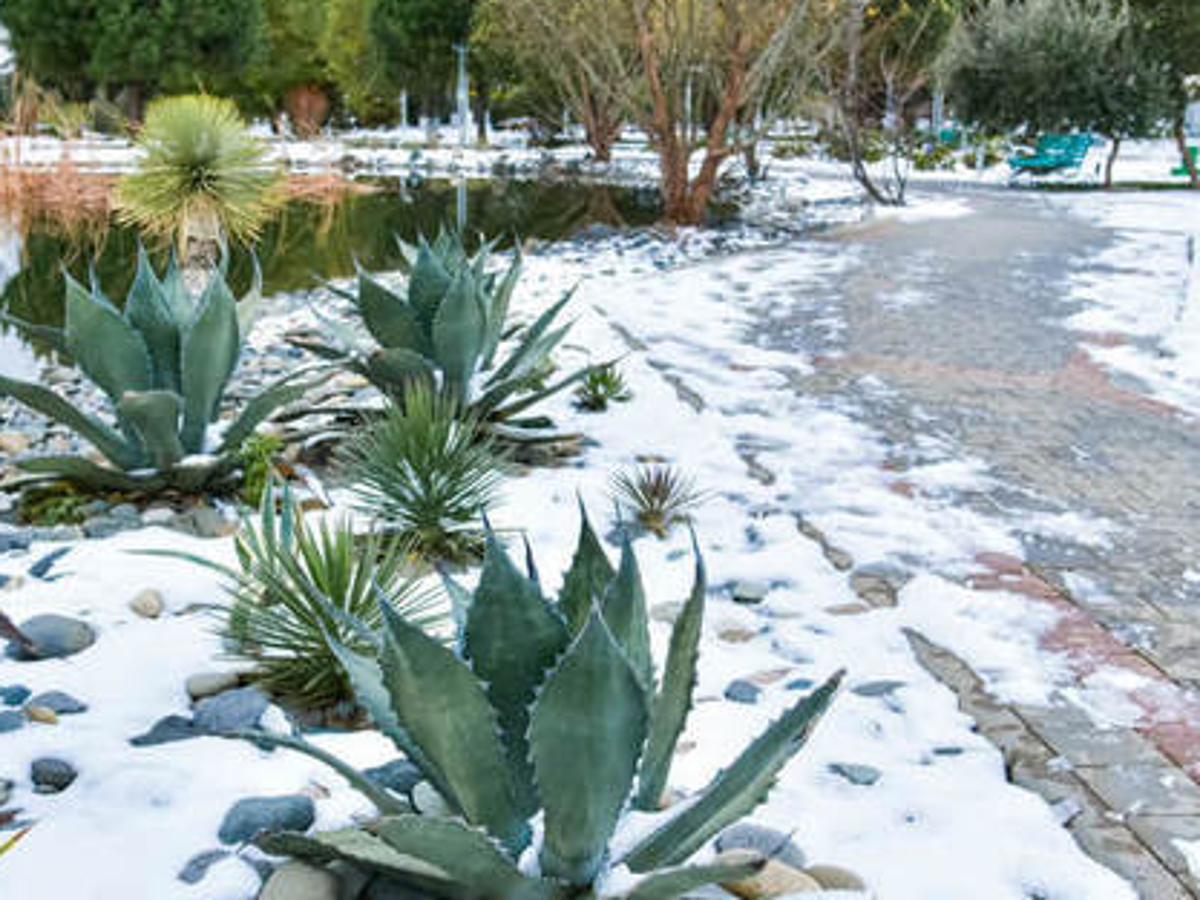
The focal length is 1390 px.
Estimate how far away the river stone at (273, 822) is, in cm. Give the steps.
Opposite edges: (219, 825), (316, 811)
Real size ≈ 17.8 cm
Size in the image = √((316 − 219)² + (825 − 811)²) = 98 px
Distance = focal length × real size ÷ size in the image = 1390 × 17.8 ÷ 98 = 252.5 cm
